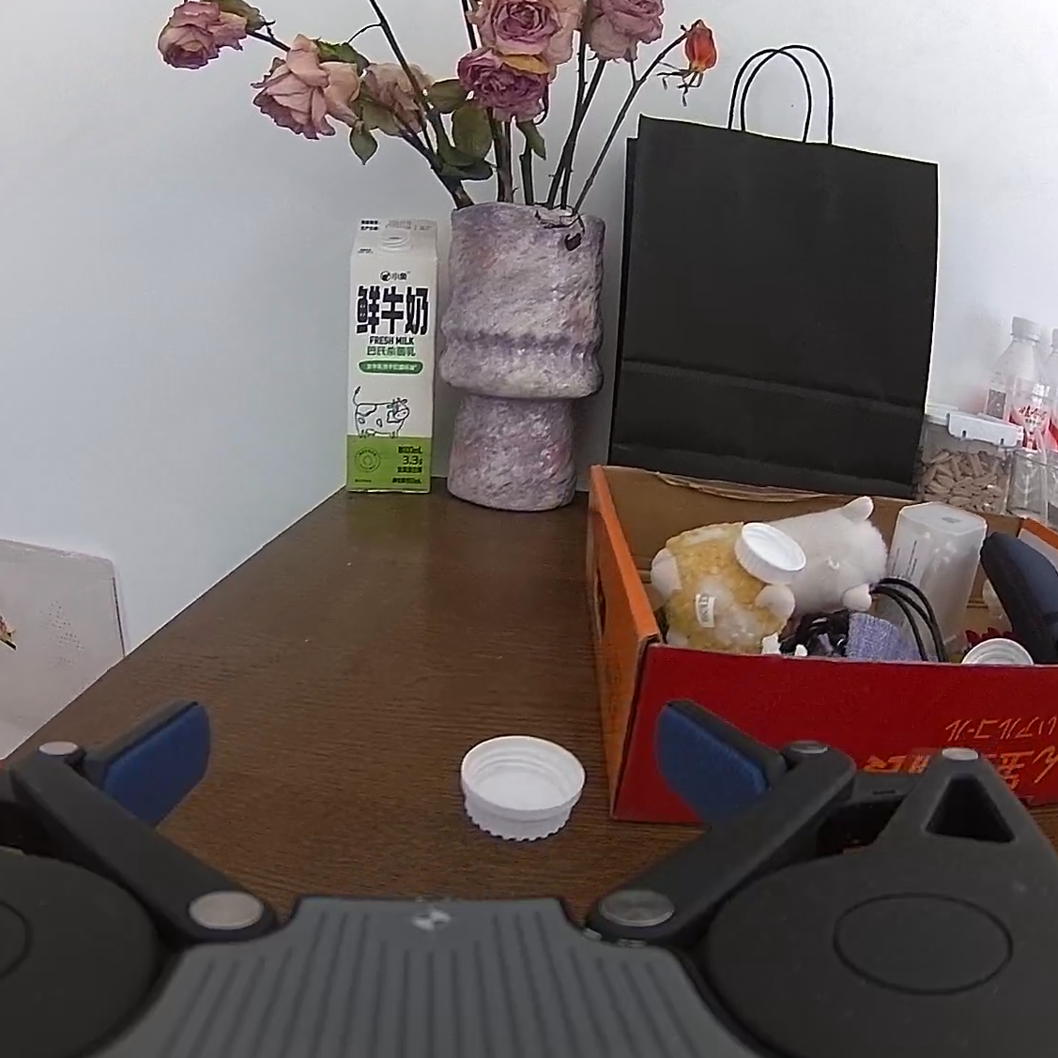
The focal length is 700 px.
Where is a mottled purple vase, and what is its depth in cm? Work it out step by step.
Position in the image: (520, 326)
Edges: (441, 355), (596, 359)
Apparent span = sqrt((596 - 441)^2 + (359 - 355)^2) = 155 px
Real span: about 12.2 cm
Depth = focal length * real span / apparent span = 700 * 12.2 / 155 = 55.1 cm
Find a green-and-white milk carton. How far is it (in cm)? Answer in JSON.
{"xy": [394, 257], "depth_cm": 54.1}
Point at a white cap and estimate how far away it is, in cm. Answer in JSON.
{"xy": [770, 554], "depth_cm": 25.4}
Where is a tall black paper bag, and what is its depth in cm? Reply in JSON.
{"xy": [775, 266], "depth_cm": 46.1}
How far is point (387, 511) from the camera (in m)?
0.55
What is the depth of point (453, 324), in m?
0.53
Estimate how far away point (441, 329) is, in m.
0.57
